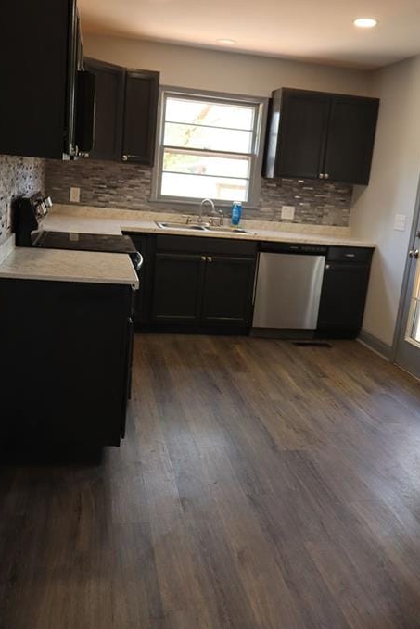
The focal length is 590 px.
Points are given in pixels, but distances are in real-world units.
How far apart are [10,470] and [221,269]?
265 centimetres

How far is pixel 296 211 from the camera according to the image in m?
5.45

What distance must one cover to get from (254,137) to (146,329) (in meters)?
2.00

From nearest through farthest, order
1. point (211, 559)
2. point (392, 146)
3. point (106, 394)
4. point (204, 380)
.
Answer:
1. point (211, 559)
2. point (106, 394)
3. point (204, 380)
4. point (392, 146)

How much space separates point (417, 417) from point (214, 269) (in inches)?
78.7

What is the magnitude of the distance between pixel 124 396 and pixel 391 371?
8.37 feet

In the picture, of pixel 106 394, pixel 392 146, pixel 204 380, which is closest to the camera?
pixel 106 394

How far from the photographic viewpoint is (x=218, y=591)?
1.93 meters

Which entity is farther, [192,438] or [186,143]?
[186,143]

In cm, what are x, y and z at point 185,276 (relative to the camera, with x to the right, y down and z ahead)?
(-20, -31, 476)

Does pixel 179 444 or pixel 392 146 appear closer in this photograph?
pixel 179 444

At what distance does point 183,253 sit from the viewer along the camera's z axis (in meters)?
4.71

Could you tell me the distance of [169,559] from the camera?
2071 millimetres

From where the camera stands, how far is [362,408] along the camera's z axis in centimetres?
365

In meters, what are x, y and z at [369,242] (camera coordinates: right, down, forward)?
(1.39, -0.63, 5.09)

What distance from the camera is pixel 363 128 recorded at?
509cm

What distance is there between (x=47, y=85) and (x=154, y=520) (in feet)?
5.73

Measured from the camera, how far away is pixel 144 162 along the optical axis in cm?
479

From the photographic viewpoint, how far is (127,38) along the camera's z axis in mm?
4776

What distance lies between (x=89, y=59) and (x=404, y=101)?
2479 millimetres

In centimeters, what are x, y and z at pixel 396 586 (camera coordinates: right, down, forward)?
(65, 95, 204)

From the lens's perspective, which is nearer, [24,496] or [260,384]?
[24,496]

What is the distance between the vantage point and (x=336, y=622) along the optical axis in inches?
72.7
